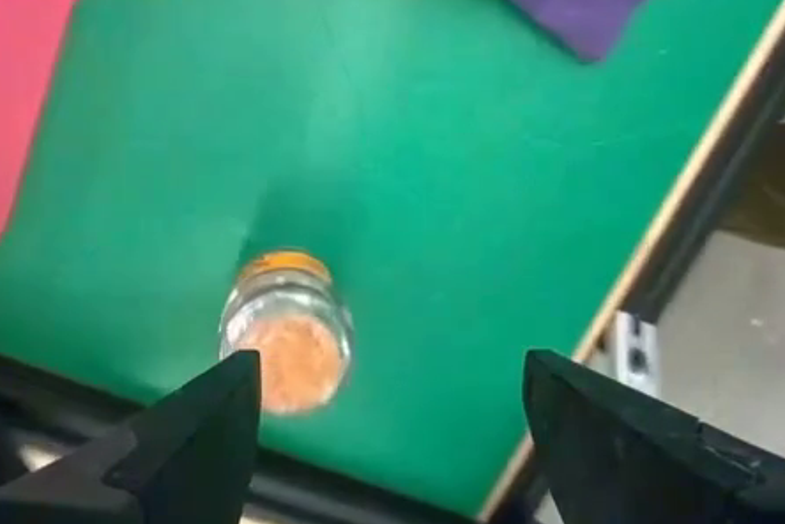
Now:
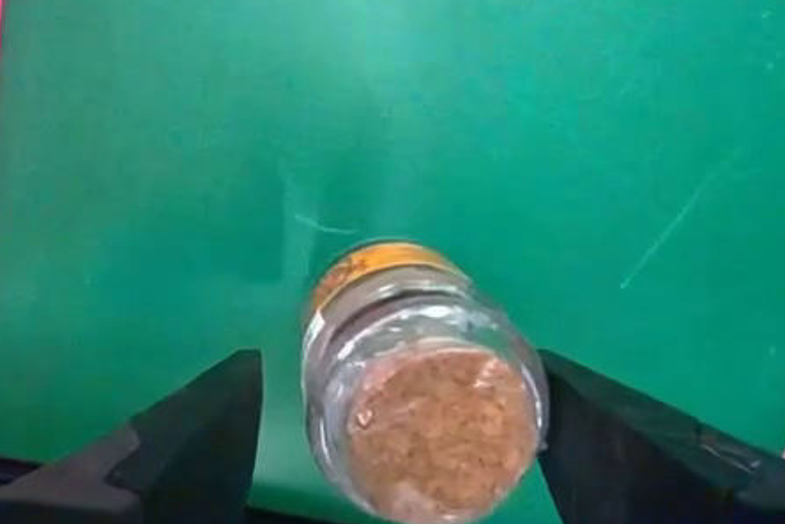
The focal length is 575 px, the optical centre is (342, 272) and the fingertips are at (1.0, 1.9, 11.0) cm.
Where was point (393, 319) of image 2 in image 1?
[274, 298]
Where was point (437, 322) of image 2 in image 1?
[298, 303]
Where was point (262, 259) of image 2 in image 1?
[207, 248]
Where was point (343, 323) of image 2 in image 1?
[248, 296]
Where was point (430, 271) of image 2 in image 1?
[307, 275]
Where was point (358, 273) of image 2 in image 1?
[264, 268]
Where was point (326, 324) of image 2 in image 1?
[238, 294]
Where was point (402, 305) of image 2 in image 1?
[281, 291]
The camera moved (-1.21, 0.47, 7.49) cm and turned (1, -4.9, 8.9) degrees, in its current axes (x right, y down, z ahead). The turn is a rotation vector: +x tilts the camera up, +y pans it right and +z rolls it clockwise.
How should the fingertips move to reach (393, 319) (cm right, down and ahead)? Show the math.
In image 1: (274, 298)
Lens distortion: small
Without the rotation = (274, 298) rotated by (-1, 4.9, -8.9) degrees = (329, 314)
Parallax in x = 329 - 393 = -64 px
Pixels from centre = 329 - 342 = -13 px
Depth = (focal length × move right - pixels from centre × move ahead) / parallax = (575 × (-1.21) - (-13) × 7.49) / (-64) = (-695.75 - (-97.37)) / (-64) = -598.38 / (-64) = 9.3 cm
Right of the camera = (x - centre x) × depth / focal length = (393 - 342) × 9.3 / 575 = 0.8 cm
Down from the camera = (y - centre y) × depth / focal length = (319 - 272) × 9.3 / 575 = 0.8 cm
From the fingertips = (right, down, depth) - fingertips = (0.8, 0.8, 9.3) - (1.0, 1.9, 11.0) = (-0.2, -1.1, -1.7) cm
Between the fingers? maybe
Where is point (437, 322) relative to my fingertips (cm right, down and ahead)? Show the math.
In image 1: (298, 303)
Lens distortion: small
Without the rotation = (298, 303) rotated by (-1, 4.9, -8.9) degrees = (353, 316)
Parallax in x = 353 - 437 = -84 px
Pixels from centre = 353 - 342 = 11 px
Depth = (focal length × move right - pixels from centre × move ahead) / parallax = (575 × (-1.21) - 11 × 7.49) / (-84) = (-695.75 - 82.39) / (-84) = -778.14 / (-84) = 9.3 cm
Right of the camera = (x - centre x) × depth / focal length = (437 - 342) × 9.3 / 575 = 1.5 cm
Down from the camera = (y - centre y) × depth / focal length = (322 - 272) × 9.3 / 575 = 0.8 cm
From the fingertips = (right, down, depth) - fingertips = (1.5, 0.8, 9.3) - (1.0, 1.9, 11.0) = (0.5, -1.1, -1.7) cm
Between the fingers? maybe
